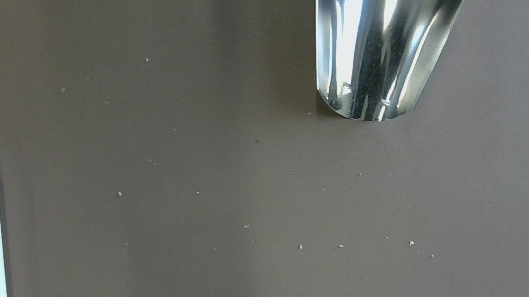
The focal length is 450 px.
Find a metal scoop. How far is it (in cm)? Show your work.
Position in the image: (391, 25)
Edge pixels: (316, 33), (449, 33)
Span in the image = 449 - 316 = 133 px
Physical span ≈ 9.1 cm
Depth = focal length * physical span / span in the image = 450 * 9.1 / 133 = 30.8 cm
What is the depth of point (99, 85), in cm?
32.8
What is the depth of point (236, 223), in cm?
33.5
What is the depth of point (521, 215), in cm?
33.4
